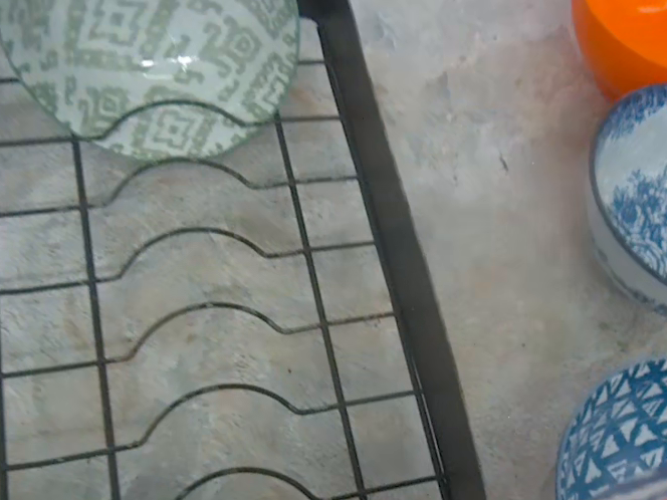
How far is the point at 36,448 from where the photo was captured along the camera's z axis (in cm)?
27.1

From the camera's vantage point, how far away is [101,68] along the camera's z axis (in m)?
0.353

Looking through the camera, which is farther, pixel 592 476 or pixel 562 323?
pixel 562 323

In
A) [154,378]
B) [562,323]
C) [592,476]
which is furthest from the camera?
[562,323]

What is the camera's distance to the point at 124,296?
1.027 feet

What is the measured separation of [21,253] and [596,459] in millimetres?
265

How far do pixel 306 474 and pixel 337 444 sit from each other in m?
0.018

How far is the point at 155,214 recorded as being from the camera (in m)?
0.342

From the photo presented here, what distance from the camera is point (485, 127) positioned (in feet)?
1.286

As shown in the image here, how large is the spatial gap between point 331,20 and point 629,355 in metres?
0.207

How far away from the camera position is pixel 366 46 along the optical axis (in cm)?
41.9

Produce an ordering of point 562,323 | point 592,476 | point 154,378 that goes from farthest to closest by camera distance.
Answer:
point 562,323
point 154,378
point 592,476

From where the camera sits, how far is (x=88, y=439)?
0.900 feet

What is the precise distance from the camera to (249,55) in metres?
0.354

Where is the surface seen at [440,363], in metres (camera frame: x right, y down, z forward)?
(0.040, 0.040, 0.242)

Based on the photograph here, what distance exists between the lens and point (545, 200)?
0.367 meters

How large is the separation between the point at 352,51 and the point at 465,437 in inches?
6.87

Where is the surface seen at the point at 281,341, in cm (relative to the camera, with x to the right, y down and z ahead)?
(-2.2, 4.1, 30.8)

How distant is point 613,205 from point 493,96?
0.318 feet

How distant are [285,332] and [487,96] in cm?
19.7

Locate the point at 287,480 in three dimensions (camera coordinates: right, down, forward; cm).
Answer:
(-1.8, 9.0, 27.0)

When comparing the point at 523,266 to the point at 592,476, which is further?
the point at 523,266
